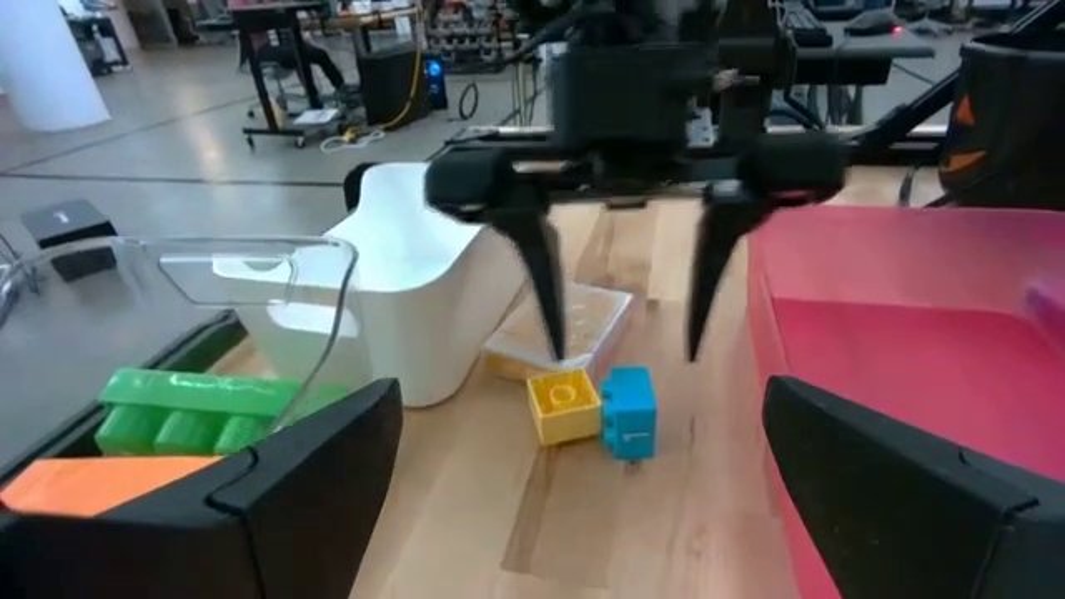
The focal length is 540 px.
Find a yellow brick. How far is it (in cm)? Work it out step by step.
Pixel: (563, 398)
Edges: (559, 373), (572, 440)
Size in pixels = √((572 − 559)² + (440 − 373)²) = 68 px
Physical size ≈ 3.6 cm
Distance from the camera = focal length × physical size ÷ size in pixels = 540 × 3.6 ÷ 68 = 28.6 cm
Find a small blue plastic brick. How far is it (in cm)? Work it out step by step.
Pixel: (629, 413)
Edges: (627, 366), (631, 459)
Size in pixels = √((631 − 627)² + (459 − 366)²) = 93 px
Physical size ≈ 4.5 cm
Distance from the camera = focal length × physical size ÷ size in pixels = 540 × 4.5 ÷ 93 = 26.1 cm
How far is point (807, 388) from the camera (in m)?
0.098
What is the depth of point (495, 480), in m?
0.259
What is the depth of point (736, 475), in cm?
25.3
